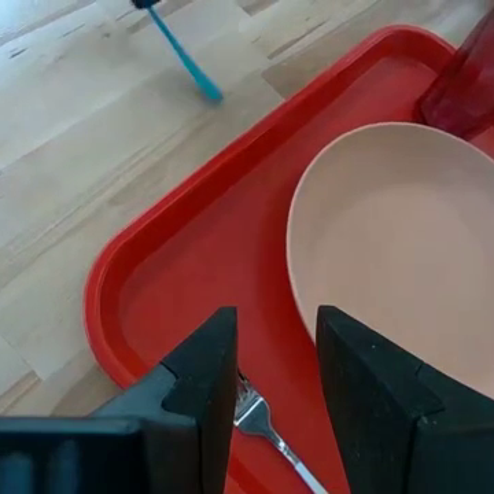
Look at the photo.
Query: Give me the fingertip distance to the fork. Use centimeters. Tell me briefly.
Result: Straight-line range from the fingertips to the fork: 20.9 cm.
